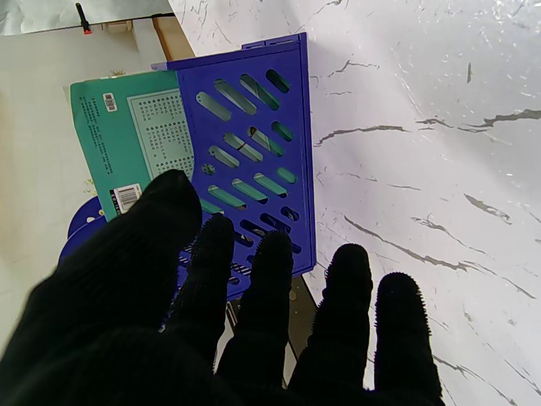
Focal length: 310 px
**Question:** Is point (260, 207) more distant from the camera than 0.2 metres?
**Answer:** Yes.

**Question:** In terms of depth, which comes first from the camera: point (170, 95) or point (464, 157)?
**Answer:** point (464, 157)

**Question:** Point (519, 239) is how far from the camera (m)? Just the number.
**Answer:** 0.160

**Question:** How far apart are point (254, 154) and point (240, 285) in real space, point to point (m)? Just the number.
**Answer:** 0.155

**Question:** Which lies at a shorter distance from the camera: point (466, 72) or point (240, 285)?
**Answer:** point (466, 72)

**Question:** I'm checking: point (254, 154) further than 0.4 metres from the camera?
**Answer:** No.

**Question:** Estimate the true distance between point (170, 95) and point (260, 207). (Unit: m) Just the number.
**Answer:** 0.141

